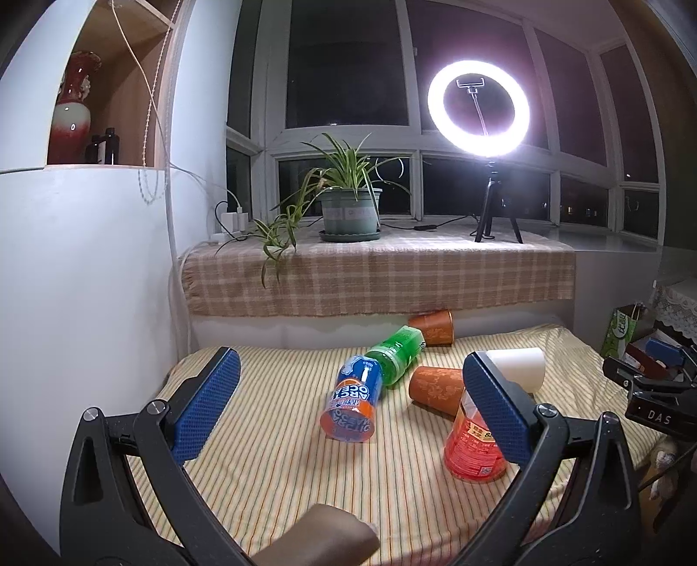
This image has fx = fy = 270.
Measured from the camera, the point at column 434, row 216 sits behind the point at column 453, row 379 by 941 mm.
From the viewpoint of this photo, the point at column 437, row 286 is 517 mm away.
The z-distance from the camera to the point at column 168, row 148 is 435 mm.
